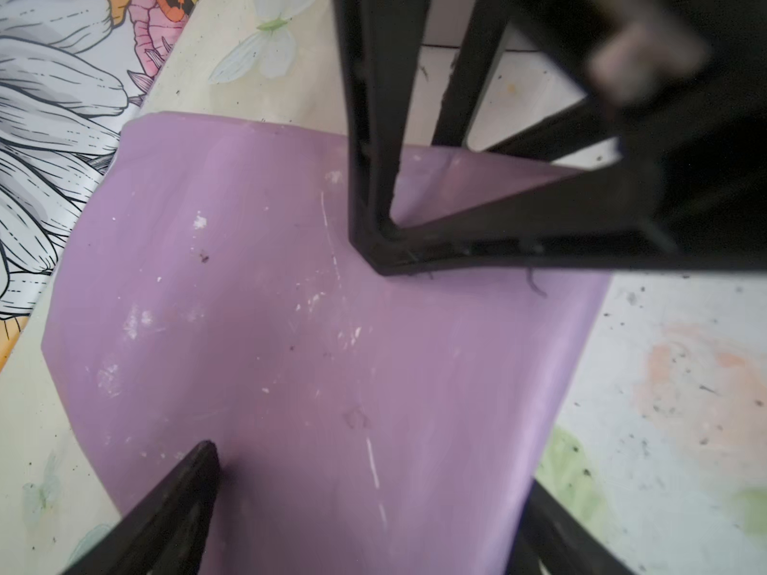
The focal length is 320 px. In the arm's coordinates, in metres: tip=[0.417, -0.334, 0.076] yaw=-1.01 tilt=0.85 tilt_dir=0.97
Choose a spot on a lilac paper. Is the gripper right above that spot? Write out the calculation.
Lilac paper: at (372, 394)
Where the gripper would land: (347, 464)
Error right in the picture ≈ 0.014 m
Error up in the picture ≈ 0.018 m
Picture right, in the arm's axes = (cos(yaw), sin(yaw)) = (cos(-1.01), sin(-1.01)) = (0.532, -0.847)
Picture up, in the arm's axes = (-sin(yaw), cos(yaw)) = (0.847, 0.532)
Move = error right × picture right + error up × picture up = 0.014 × (0.532, -0.847) + 0.018 × (0.847, 0.532) = (0.023, -0.002) m
New position = tip + move = (0.417, -0.334) + (0.023, -0.002) = (0.440, -0.336) m
Length of the move = √(0.023² + (-0.002)²) = 0.023 m
Lined up (within 0.02 m)? 0.023 ≥ 0.02, so no
